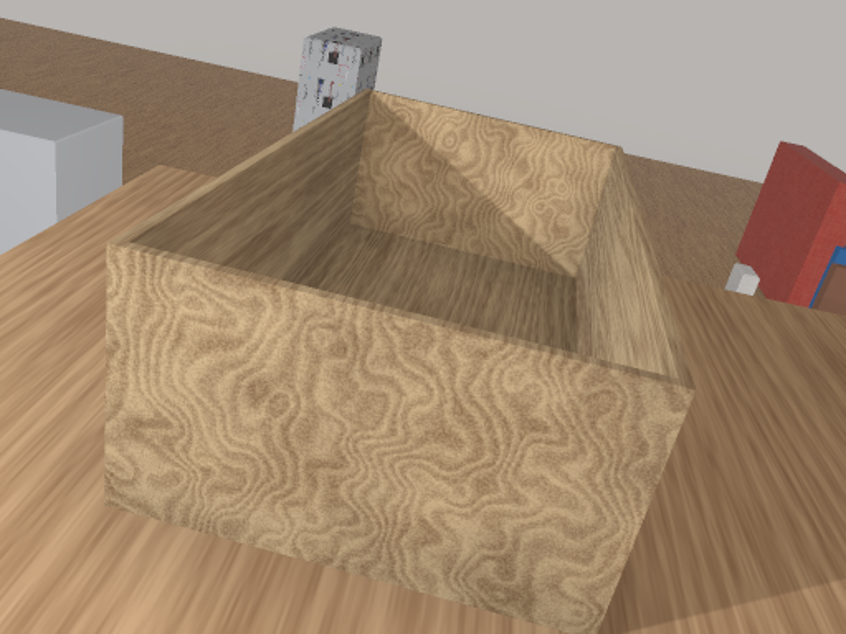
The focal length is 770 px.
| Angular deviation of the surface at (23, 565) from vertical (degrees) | 90 |
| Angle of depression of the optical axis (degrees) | 26 |
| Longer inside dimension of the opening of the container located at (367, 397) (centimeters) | 27.1 |
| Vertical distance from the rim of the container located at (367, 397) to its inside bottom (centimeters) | 8.1 |
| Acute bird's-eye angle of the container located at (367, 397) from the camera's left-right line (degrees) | 80 |
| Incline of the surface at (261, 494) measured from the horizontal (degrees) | 90 |
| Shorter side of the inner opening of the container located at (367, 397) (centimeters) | 14.1 |
